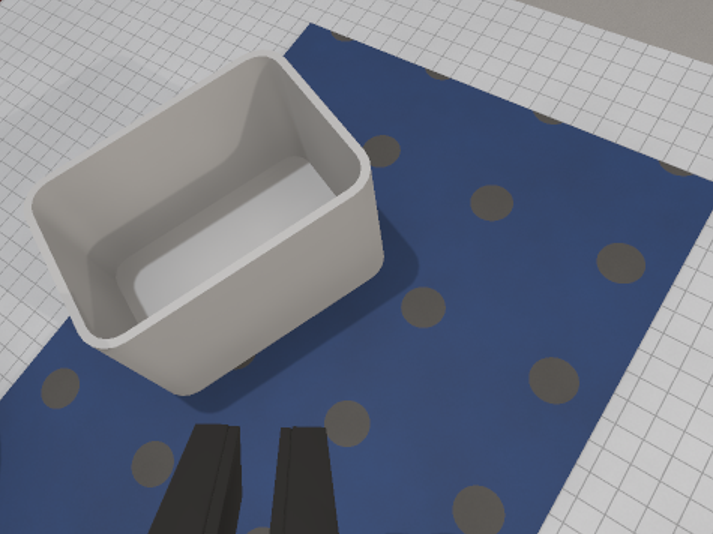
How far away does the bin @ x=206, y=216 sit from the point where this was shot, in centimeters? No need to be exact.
28 cm
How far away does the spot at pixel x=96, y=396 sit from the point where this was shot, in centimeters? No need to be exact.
25 cm
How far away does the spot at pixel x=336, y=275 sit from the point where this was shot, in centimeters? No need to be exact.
24 cm
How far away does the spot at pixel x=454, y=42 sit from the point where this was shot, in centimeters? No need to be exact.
31 cm
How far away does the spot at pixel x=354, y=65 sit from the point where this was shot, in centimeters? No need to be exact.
31 cm
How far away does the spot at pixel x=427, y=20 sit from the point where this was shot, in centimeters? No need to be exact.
32 cm
